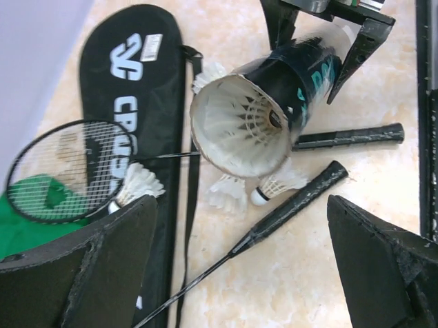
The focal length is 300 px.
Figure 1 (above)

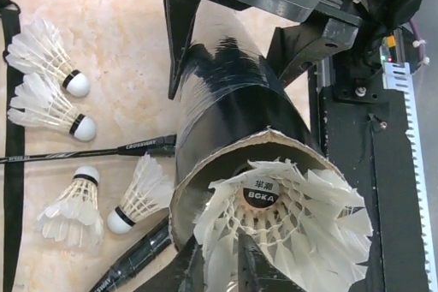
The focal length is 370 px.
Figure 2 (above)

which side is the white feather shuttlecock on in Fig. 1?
right
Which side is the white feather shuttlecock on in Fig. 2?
left
